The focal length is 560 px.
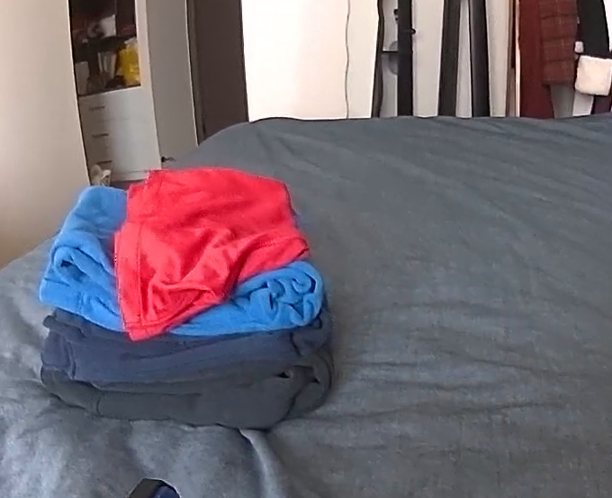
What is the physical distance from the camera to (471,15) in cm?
176.0

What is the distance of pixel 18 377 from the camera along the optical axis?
19.69 inches

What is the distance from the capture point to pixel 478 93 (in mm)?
1863

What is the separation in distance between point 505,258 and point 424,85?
1.492 m

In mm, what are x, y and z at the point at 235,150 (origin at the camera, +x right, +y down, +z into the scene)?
(-184, -250, 1393)

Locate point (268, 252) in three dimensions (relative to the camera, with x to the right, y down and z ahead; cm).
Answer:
(-2.7, 0.2, 40.4)

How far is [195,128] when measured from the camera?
387.1 cm

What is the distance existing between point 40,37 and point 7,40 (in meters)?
0.225

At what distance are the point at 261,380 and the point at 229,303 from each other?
67 millimetres

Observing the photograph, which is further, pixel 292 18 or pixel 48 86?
pixel 48 86

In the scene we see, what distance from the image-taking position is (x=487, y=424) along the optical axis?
15.03 inches

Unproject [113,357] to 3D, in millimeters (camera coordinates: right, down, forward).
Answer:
(-161, 84, 432)

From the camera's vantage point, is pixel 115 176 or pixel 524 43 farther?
pixel 115 176

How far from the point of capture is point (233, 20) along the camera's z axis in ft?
11.494

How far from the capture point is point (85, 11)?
11.791 ft

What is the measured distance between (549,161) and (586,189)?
194 mm

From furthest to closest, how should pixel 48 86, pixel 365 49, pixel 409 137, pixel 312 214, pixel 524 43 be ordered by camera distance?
pixel 48 86
pixel 365 49
pixel 524 43
pixel 409 137
pixel 312 214

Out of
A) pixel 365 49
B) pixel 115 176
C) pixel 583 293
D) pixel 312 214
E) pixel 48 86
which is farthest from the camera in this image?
pixel 115 176

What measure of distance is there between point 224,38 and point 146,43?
1.833 ft

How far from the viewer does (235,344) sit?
0.417 metres

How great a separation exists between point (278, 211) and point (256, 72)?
1.817 meters

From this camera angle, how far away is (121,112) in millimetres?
3550

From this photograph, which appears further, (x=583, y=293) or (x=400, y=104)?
(x=400, y=104)
